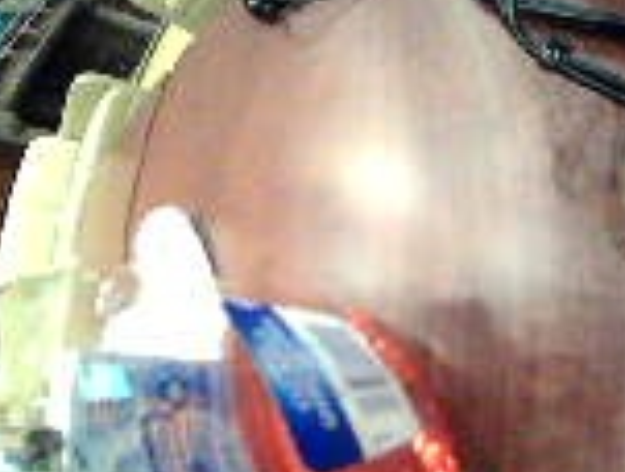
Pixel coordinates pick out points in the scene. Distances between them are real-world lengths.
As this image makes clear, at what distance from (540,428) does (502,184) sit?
0.097m

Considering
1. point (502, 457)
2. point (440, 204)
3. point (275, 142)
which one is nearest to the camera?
point (502, 457)

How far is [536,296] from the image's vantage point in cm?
10.6

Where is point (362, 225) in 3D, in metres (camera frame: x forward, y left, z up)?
(0.164, -0.025, 0.006)

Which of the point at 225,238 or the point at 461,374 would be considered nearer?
the point at 461,374

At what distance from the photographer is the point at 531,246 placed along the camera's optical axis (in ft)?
0.370

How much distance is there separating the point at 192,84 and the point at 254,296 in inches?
14.17

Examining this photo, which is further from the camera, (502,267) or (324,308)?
(324,308)

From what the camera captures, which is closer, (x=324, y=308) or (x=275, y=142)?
(x=324, y=308)

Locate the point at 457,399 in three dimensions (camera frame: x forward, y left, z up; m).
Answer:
(0.108, -0.060, -0.060)

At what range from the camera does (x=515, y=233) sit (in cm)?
11.8

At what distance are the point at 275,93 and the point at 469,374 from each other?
0.242m

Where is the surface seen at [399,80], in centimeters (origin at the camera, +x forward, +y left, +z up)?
(17.7, -5.0, 9.1)

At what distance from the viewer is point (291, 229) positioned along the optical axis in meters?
0.196

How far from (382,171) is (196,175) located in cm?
20.6

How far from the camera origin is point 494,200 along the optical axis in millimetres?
127

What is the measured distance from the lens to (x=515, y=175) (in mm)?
124

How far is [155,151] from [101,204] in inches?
13.22

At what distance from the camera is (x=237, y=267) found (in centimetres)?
22.1

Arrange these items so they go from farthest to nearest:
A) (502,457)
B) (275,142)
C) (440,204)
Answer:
(275,142) → (440,204) → (502,457)

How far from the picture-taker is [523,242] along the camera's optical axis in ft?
0.379

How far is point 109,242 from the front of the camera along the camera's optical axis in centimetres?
50.1

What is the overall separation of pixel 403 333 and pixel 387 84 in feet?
0.459
